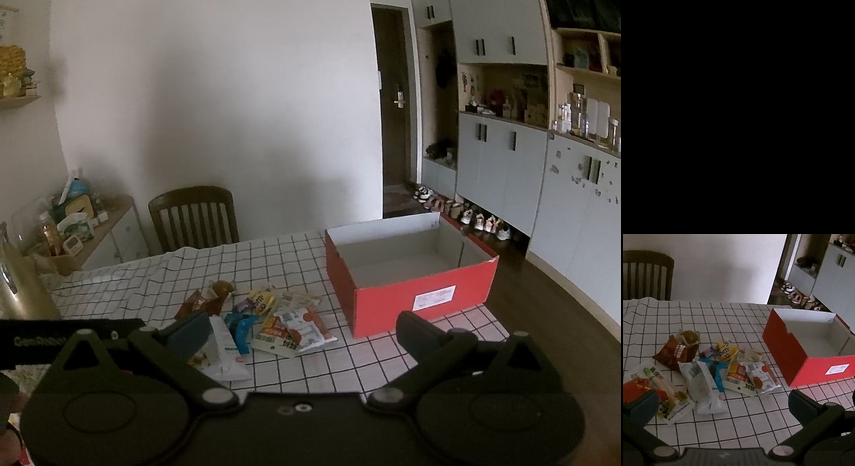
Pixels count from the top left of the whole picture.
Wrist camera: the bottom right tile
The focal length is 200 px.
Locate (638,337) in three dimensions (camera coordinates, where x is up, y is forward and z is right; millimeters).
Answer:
(34, 513, -278)

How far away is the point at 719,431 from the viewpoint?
0.373 metres

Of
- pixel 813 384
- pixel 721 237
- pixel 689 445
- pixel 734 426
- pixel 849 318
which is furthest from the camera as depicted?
pixel 849 318

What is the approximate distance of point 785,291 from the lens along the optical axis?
291.1 centimetres

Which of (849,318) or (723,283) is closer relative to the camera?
(723,283)

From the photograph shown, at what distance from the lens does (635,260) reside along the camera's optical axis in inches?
40.10

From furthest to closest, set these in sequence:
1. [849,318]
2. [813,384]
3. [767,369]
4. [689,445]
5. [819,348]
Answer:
[849,318]
[819,348]
[813,384]
[767,369]
[689,445]

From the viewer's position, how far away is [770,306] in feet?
2.673

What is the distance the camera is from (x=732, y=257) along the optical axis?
1.260 metres

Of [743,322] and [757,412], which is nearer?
[757,412]

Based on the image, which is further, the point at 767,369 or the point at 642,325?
the point at 642,325

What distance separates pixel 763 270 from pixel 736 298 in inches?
11.72

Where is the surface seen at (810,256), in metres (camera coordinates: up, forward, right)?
(1.519, 2.924, 1.196)

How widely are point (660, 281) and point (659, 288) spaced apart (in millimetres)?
45

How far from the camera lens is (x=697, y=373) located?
1.356 feet

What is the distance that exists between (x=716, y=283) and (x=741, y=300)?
0.259 metres

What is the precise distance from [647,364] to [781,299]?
261.6 centimetres

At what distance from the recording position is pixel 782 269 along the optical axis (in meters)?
3.180

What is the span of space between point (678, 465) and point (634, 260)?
127.5 cm

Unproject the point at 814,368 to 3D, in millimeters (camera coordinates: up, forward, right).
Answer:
(-48, 478, 189)

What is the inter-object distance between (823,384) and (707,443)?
0.363 meters

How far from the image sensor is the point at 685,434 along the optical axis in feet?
1.147

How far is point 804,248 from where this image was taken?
9.361ft
